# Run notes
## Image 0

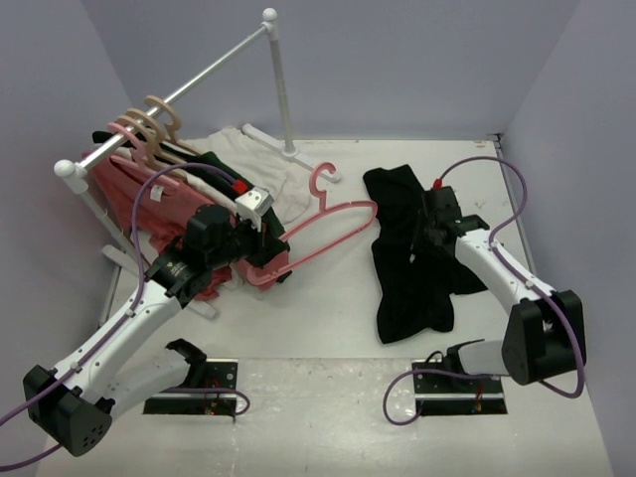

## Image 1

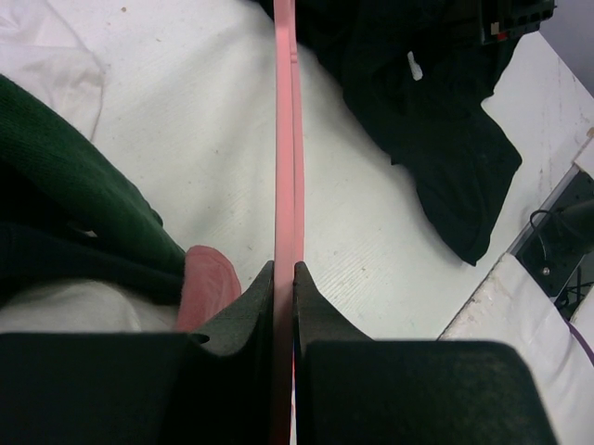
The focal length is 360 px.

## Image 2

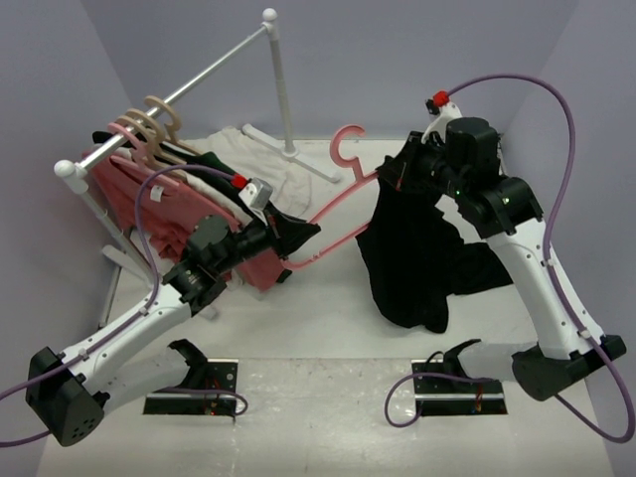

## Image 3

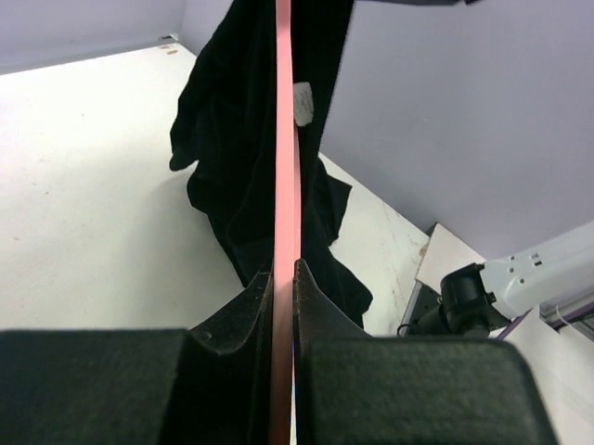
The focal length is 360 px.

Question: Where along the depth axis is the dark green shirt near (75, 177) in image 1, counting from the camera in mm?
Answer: 100 millimeters

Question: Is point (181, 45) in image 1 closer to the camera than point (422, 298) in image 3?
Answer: yes

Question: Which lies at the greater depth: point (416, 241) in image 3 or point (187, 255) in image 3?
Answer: point (416, 241) in image 3

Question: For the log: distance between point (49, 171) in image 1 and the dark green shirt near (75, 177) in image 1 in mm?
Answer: 10 millimeters

